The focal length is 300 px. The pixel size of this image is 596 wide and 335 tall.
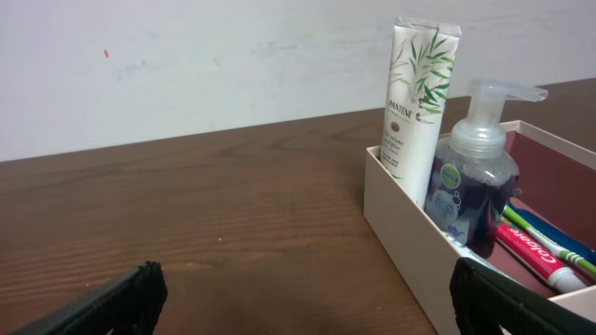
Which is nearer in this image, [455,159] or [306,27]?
[455,159]

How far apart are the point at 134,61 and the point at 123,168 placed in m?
0.185

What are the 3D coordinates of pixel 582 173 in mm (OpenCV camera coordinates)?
(267, 5, 283)

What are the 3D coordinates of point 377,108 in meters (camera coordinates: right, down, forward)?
(0.165, -0.128, 0.646)

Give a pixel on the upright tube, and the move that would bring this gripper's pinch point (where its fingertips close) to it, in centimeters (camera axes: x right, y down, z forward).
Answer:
(416, 93), offset (9.4, -9.4, 14.5)

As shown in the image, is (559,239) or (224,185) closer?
(559,239)

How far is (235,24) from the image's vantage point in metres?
0.515

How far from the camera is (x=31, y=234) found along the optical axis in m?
0.382

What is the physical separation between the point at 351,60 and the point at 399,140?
367 millimetres

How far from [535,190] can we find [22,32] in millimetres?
748

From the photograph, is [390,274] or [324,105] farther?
[324,105]

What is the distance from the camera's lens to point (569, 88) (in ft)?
2.172

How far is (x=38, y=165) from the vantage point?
1.784 feet

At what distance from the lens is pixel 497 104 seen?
0.785 feet

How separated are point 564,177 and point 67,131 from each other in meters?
0.749

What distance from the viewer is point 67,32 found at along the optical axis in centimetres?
47.7

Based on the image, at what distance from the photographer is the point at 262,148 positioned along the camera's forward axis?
532 mm

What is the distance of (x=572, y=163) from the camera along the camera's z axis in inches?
11.45
